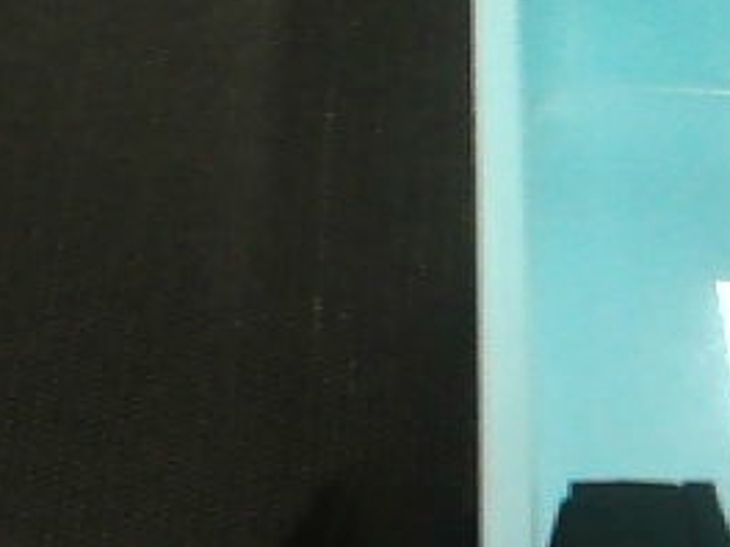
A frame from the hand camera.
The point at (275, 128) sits eleven inches from the camera.
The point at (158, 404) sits ten inches from the camera.
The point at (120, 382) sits ten inches from the camera.
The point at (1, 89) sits eleven inches from the camera.
